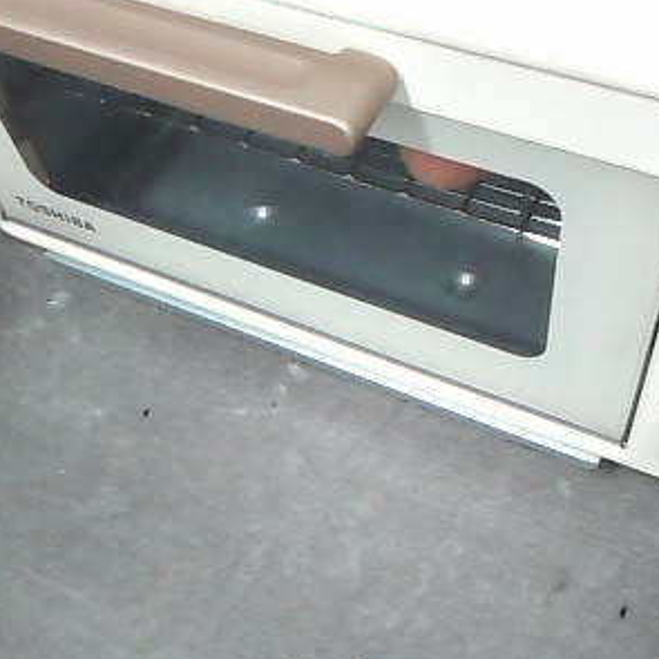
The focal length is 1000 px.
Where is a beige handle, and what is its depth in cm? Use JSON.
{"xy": [170, 59], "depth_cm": 26.8}
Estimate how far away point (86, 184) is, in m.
0.457
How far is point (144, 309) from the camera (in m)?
0.471
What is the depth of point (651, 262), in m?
0.278
